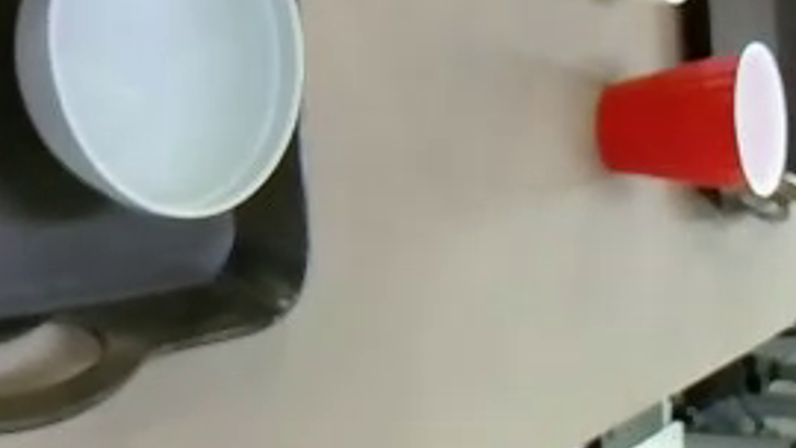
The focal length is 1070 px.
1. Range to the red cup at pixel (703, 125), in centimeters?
63.0 cm
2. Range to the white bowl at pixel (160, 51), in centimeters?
38.7 cm
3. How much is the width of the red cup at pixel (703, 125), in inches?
3.0 in
